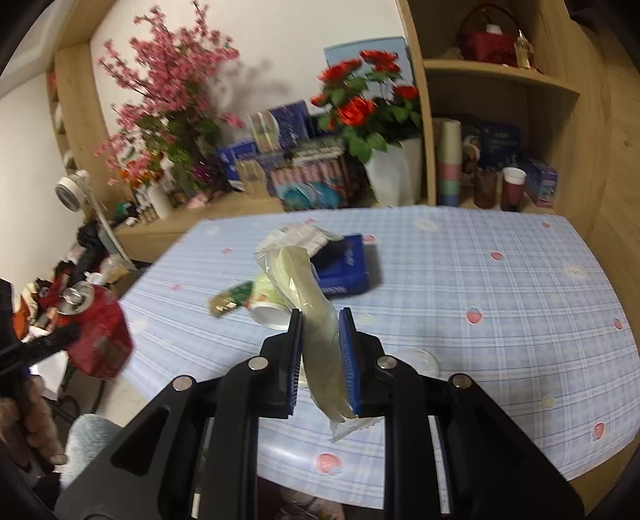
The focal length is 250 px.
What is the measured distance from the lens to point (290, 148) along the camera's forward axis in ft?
2.637

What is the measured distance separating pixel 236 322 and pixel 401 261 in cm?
31.3

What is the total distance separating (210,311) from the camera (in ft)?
1.385

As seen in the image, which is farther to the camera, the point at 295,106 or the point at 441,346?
the point at 295,106

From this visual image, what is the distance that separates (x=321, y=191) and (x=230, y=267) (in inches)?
12.10

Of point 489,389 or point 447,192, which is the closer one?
point 489,389

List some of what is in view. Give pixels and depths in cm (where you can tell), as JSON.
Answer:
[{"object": "pale yellow-green content", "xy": [316, 316], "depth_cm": 13.1}, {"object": "clear lid", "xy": [419, 358]}, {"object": "dark blue box", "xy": [343, 265], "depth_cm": 39.6}, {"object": "green cup", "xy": [267, 304], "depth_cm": 31.9}]

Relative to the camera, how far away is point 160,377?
12.55 inches

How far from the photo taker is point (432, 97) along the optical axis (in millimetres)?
634

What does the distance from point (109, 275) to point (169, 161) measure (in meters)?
0.719

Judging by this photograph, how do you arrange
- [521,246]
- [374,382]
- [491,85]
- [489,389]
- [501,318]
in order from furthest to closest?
[491,85] → [521,246] → [501,318] → [489,389] → [374,382]

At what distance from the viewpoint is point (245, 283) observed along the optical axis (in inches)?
18.39

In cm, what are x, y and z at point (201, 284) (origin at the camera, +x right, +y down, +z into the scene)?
(-27.3, 6.3, 51.5)

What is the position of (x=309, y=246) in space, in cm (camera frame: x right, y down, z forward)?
(-1.8, -1.6, 39.8)

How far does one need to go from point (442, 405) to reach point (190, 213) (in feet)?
4.073

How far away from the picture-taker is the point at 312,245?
0.398 meters

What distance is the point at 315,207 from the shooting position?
27.03 inches

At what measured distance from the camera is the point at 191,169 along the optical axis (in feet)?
3.391
